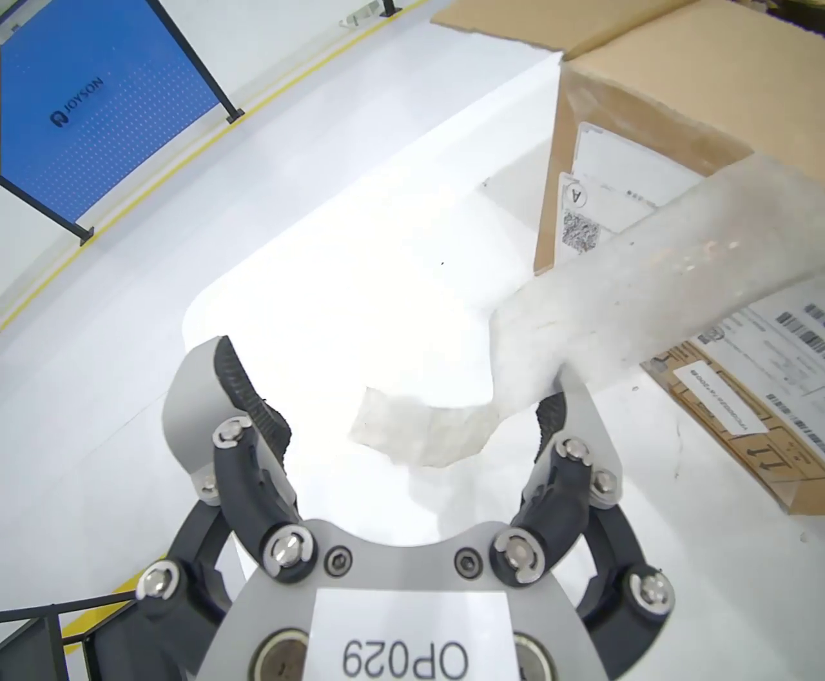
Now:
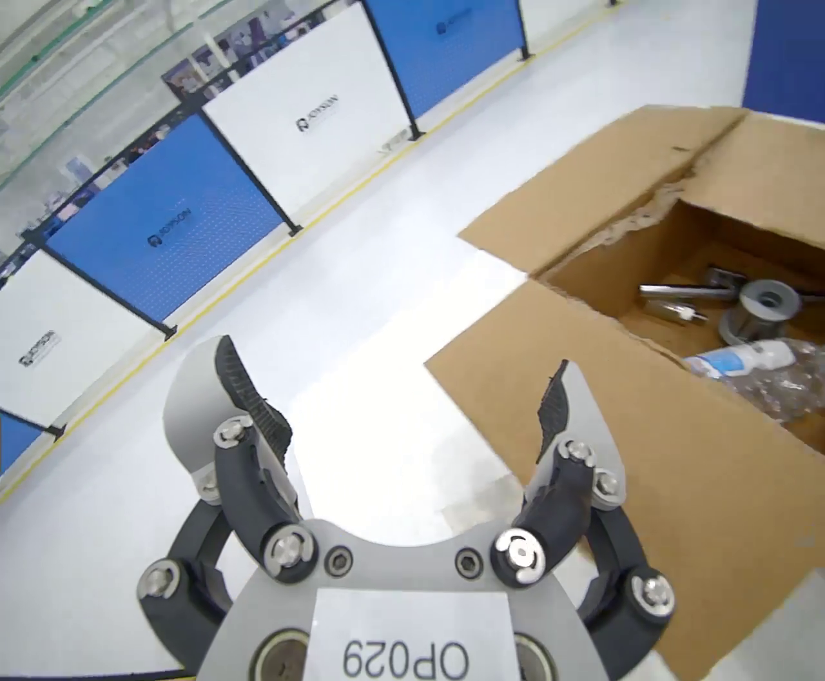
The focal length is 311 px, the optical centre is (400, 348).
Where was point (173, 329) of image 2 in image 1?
[89, 231]
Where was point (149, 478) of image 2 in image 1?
[72, 399]
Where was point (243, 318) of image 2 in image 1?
[172, 220]
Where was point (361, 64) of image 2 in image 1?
out of view
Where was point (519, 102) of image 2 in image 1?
out of view
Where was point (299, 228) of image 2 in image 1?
[239, 113]
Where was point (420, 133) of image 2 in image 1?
[395, 8]
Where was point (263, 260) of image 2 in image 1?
[197, 151]
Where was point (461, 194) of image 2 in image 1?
[437, 88]
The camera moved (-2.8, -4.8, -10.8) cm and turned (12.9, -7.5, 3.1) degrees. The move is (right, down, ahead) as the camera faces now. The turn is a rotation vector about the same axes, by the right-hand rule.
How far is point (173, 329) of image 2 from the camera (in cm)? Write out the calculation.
Match in image 1: (89, 231)
Lens distortion: too large to triangulate
Depth by eye ≈ 263.8 cm
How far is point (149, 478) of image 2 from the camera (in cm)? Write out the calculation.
Match in image 1: (72, 399)
Lens distortion: too large to triangulate
Depth by eye ≈ 169.8 cm
